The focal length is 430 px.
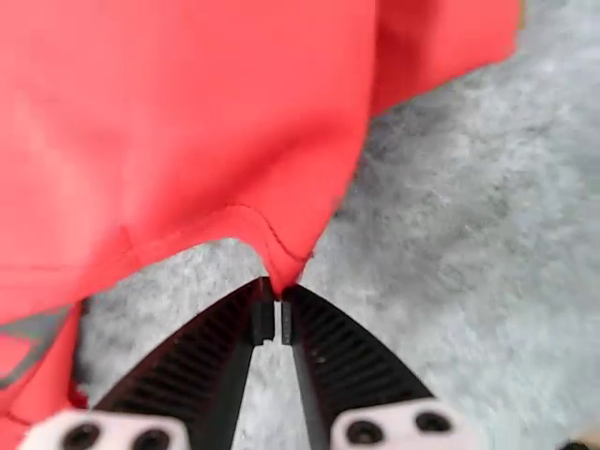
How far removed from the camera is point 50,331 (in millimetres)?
169

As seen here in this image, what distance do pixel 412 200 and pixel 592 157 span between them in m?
0.064

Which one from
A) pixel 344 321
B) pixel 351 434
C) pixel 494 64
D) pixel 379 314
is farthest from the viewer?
pixel 379 314

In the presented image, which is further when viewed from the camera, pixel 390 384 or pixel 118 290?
pixel 118 290

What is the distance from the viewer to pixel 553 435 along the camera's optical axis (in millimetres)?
184

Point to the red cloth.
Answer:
(187, 122)

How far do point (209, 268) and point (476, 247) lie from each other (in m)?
0.102

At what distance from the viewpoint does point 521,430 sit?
18.4 cm

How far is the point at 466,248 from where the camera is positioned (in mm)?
161

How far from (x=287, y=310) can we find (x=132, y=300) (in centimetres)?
8.2

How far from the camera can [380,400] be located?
3.20 inches

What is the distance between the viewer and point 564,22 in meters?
0.140

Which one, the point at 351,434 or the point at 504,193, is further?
the point at 504,193

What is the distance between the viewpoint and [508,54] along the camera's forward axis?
14.2 cm

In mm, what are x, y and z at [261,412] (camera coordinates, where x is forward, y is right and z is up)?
(186, -12, -83)

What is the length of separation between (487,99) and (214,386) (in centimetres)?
12.7

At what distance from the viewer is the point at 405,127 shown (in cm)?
14.9

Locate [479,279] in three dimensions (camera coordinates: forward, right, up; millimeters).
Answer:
(164, 73, -23)
